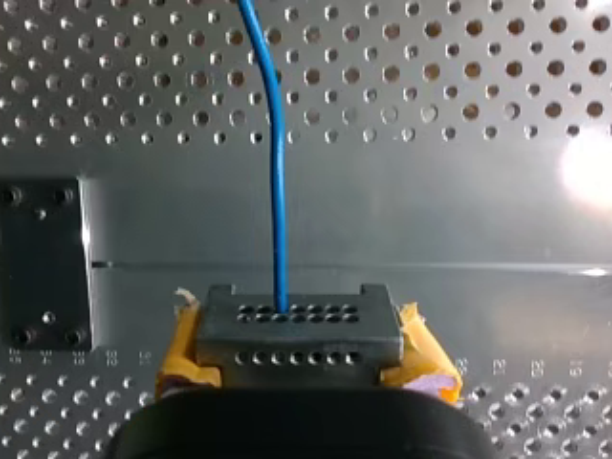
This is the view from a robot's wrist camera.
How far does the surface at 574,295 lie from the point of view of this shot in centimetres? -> 30.8 centimetres.
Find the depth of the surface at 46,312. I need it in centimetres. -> 32.6 centimetres.
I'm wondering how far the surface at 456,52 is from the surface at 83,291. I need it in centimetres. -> 23.9 centimetres.
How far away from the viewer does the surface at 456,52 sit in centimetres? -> 29.6 centimetres.
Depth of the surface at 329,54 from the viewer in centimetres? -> 30.1 centimetres.
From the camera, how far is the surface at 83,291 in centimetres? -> 32.3 centimetres.
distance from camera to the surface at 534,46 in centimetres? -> 29.3 centimetres.
